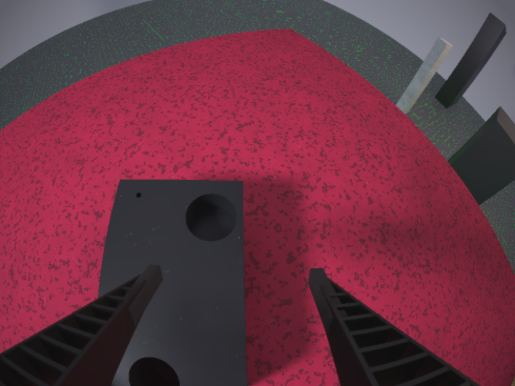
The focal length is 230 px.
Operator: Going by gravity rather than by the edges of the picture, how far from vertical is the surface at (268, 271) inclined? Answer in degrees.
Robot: Approx. 90°.
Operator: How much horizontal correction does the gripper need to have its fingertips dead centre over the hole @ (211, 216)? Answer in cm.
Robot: Approx. 6 centimetres.
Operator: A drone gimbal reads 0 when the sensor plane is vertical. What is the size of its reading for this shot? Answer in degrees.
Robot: Approx. 59°.
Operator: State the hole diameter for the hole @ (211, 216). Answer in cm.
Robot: Approx. 4 centimetres.
